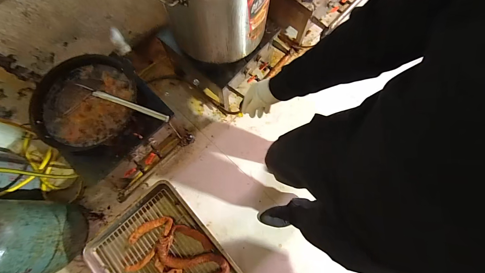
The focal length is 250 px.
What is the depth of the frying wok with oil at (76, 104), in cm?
94.6
